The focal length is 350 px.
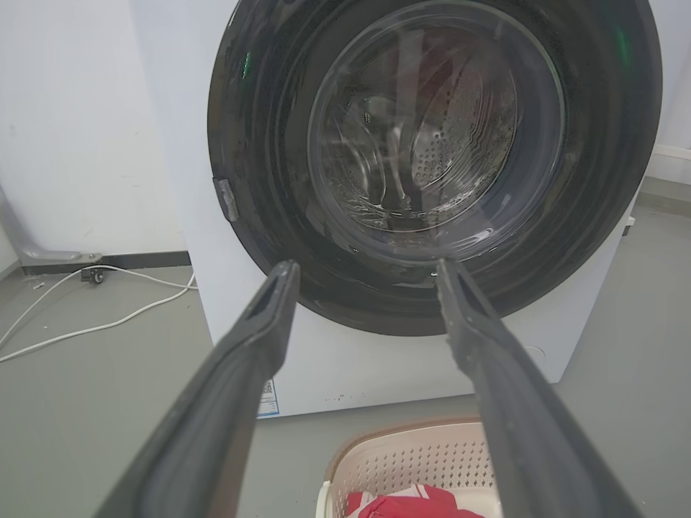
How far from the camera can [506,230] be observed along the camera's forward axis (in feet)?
1.544

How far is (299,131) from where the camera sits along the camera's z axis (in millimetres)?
386

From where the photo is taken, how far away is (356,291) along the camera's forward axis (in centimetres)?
48.0

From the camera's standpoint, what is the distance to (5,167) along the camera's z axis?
0.953 m

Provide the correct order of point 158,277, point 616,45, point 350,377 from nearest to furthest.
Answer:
point 616,45 → point 350,377 → point 158,277

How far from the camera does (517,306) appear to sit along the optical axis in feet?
1.623

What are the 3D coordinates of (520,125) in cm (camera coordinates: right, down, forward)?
(22.2, -17.0, 42.3)

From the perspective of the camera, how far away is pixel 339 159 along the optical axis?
0.445m

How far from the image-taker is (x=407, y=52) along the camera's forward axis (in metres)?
0.378

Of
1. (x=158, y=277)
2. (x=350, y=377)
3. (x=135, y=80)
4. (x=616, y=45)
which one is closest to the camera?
(x=616, y=45)

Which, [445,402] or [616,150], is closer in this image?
[616,150]

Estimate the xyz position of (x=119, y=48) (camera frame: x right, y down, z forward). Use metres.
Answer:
(-0.522, -0.488, 0.823)

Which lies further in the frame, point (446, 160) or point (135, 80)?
point (135, 80)

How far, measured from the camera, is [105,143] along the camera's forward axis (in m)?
0.946

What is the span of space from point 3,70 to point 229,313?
88.4cm

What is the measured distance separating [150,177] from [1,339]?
0.528 metres

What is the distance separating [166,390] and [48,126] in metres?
0.731

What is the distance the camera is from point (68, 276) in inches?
43.47

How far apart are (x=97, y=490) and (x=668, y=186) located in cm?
207.2

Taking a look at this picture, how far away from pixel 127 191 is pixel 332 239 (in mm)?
832

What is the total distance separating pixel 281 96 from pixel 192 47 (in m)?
0.093

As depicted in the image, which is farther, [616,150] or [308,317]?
[308,317]

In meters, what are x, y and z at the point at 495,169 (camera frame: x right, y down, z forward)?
(0.207, -0.124, 0.469)
